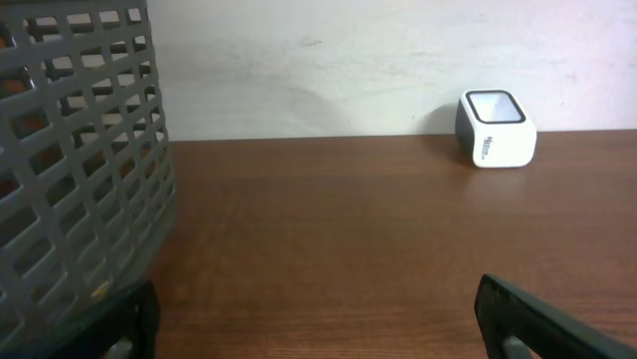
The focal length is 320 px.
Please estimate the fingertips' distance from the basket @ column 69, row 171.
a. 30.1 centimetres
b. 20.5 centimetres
b.
